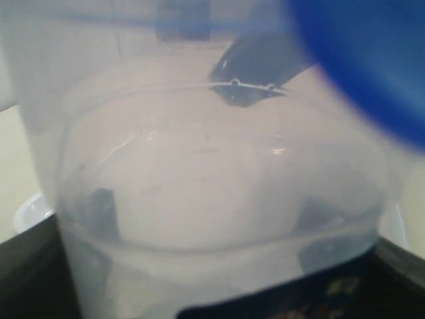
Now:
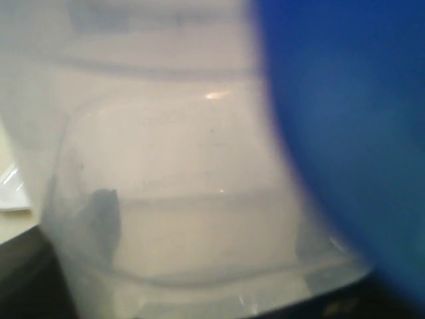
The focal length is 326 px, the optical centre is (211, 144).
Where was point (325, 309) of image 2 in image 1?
on the gripper
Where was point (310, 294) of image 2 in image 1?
on the gripper
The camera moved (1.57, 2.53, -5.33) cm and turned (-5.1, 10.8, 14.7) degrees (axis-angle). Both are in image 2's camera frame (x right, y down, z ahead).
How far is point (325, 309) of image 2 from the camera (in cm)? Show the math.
Same point in image 1: it moves with the camera, so can't triangulate
Depth ≈ 5.2 cm
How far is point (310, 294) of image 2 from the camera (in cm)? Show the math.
Same point in image 1: it moves with the camera, so can't triangulate
Depth ≈ 5.8 cm
